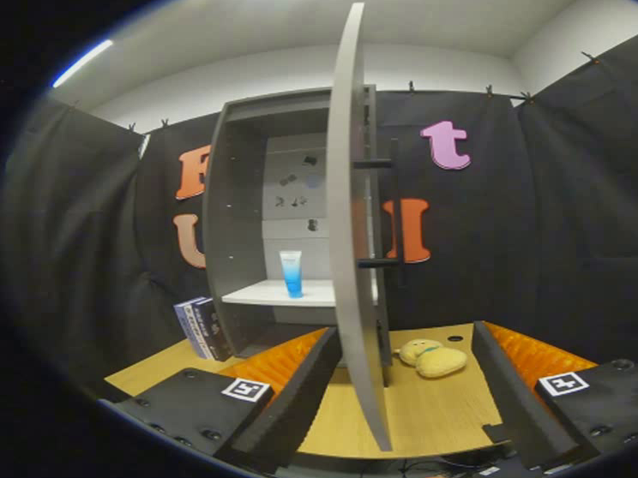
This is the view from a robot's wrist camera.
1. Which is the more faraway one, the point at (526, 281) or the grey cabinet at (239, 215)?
the point at (526, 281)
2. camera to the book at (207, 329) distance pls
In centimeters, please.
approximately 76.0cm
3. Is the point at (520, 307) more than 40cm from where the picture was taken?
yes
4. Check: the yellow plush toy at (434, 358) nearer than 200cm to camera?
yes
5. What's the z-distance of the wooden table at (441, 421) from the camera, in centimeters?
approximately 42.6cm
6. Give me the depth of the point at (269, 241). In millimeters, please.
approximately 967mm
